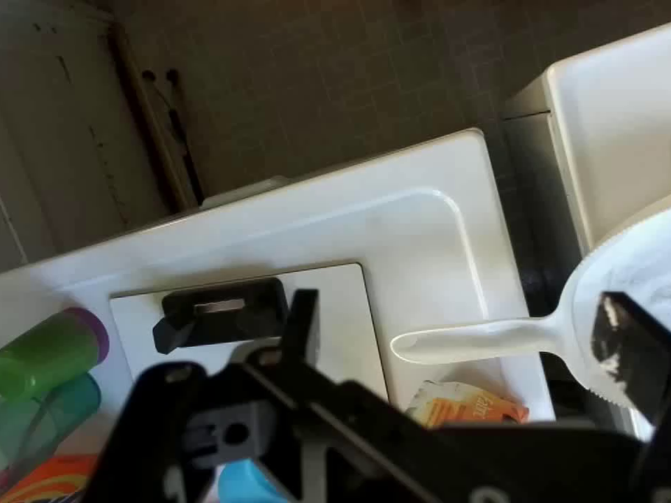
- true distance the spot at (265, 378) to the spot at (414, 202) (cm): 38.8
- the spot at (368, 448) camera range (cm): 8.2
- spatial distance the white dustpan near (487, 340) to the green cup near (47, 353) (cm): 45.5
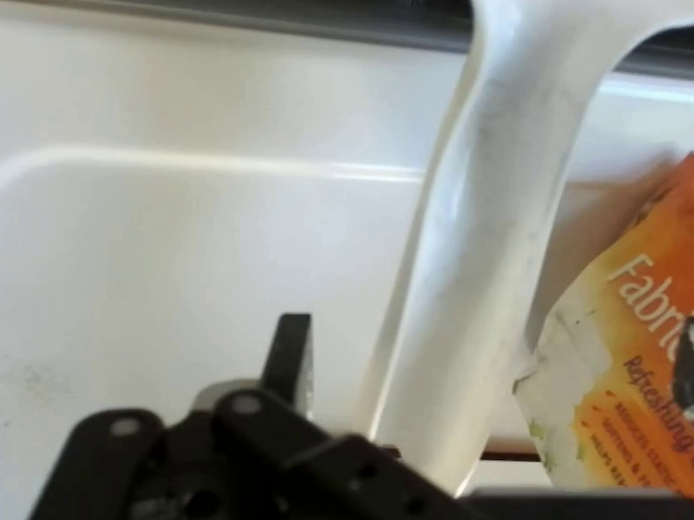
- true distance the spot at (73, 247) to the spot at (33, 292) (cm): 2.0
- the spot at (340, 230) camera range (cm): 22.7
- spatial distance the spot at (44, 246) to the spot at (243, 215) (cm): 6.0
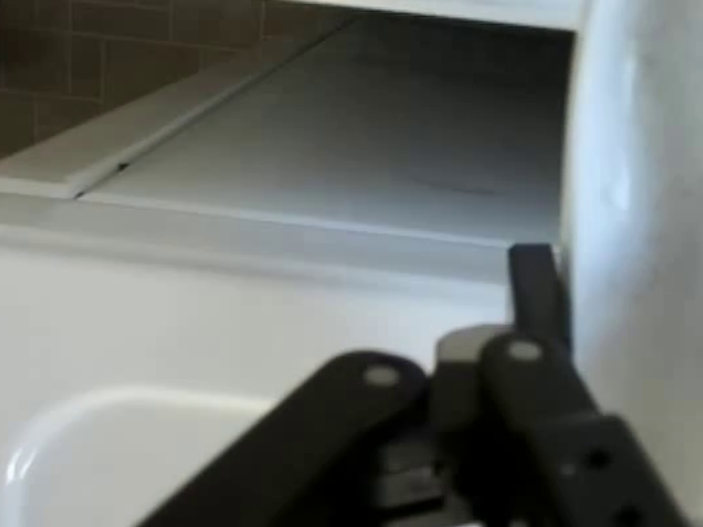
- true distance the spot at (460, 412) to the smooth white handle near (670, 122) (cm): 6.5
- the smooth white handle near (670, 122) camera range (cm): 15.3
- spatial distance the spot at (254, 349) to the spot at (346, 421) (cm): 14.0
